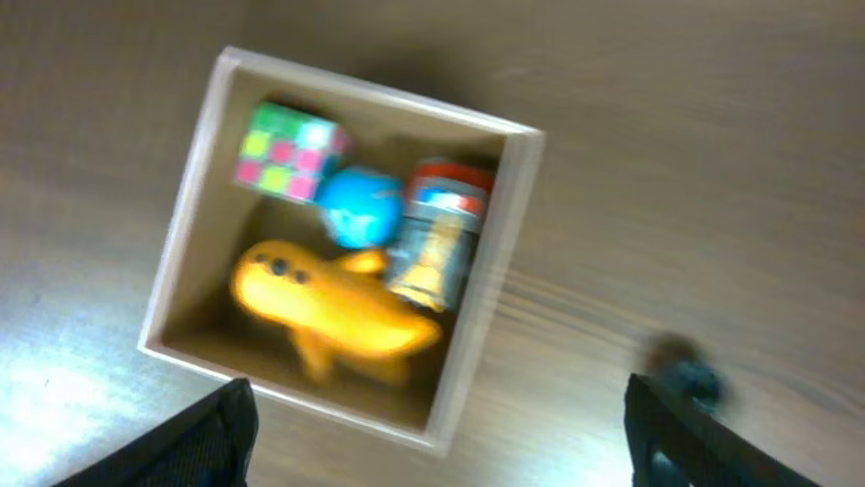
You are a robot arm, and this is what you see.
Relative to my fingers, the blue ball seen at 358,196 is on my left.
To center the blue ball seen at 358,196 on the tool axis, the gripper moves 4.8 centimeters left and 2.3 centimeters down.
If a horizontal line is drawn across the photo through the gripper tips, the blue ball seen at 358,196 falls above it.
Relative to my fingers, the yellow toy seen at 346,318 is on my left.
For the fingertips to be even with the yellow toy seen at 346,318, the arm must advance 16.5 centimeters.
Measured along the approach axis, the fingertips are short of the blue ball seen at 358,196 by 20.6 centimeters.
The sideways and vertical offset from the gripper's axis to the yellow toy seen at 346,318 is 5.4 centimeters left and 9.1 centimeters down.
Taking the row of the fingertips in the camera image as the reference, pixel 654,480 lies below it.
